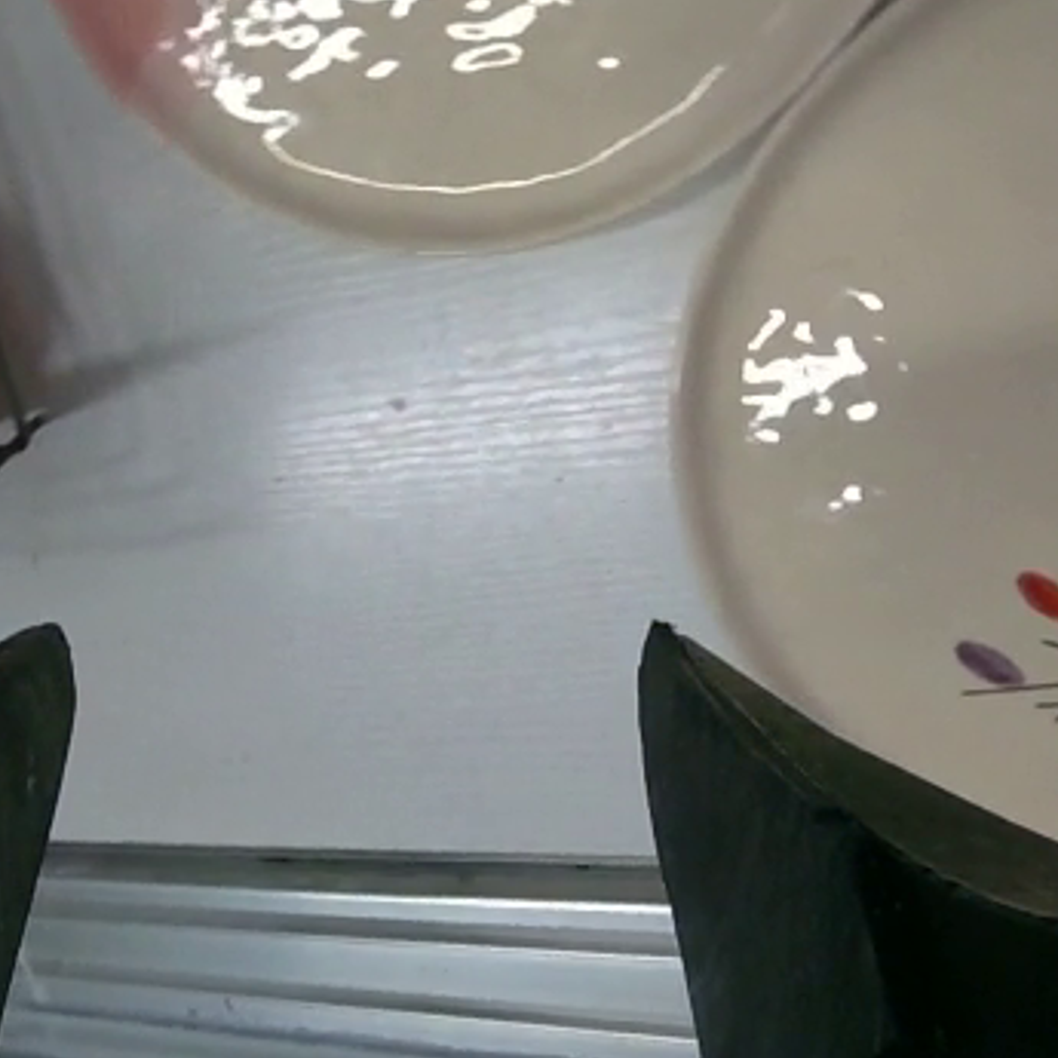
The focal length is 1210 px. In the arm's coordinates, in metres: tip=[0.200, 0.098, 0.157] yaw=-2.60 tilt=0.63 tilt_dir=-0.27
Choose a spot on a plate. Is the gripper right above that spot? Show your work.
Plate: at (467, 13)
Where the gripper would land: (662, 354)
Offset right in the picture ≈ -0.050 m
Offset up in the picture ≈ 0.068 m
Picture right, in the arm's axes = (cos(yaw), sin(yaw)) = (cos(-2.60), sin(-2.60)) = (-0.857, -0.516)
Picture up, in the arm's axes = (-sin(yaw), cos(yaw)) = (0.516, -0.857)
Move = offset right · picture right + offset up · picture up = -0.050 · (-0.857, -0.516) + 0.068 · (0.516, -0.857) = (0.078, -0.032) m
New position = tip + move = (0.200, 0.098) + (0.078, -0.032) = (0.278, 0.066) m
Distance to move = √(0.078² + (-0.032)²) = 0.084 m
Lined up (within 0.02 m)? 0.084 ≥ 0.02, so no
